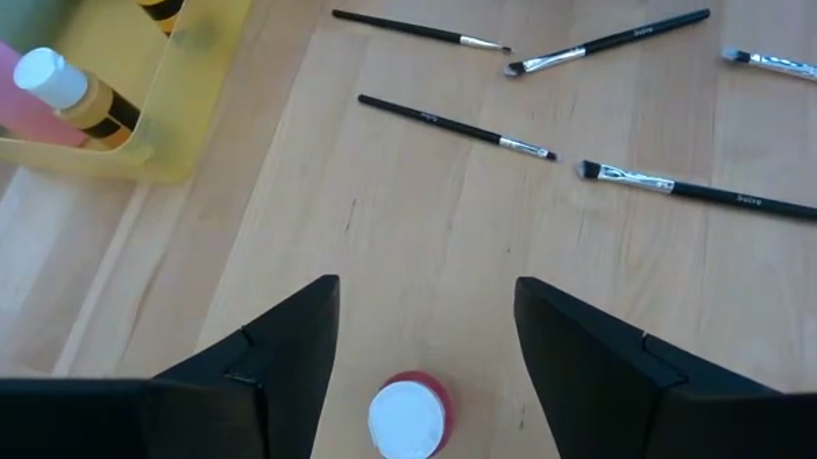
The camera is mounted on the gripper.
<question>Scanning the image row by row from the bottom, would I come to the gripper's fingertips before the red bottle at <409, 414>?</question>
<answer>no</answer>
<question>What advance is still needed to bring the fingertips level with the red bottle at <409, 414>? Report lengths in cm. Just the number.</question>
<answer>2.5</answer>
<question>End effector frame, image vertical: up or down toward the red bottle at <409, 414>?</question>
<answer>down</answer>
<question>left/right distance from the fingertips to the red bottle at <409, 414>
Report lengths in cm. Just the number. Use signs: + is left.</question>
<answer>+0.2</answer>
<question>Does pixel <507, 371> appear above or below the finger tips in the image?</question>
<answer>below</answer>
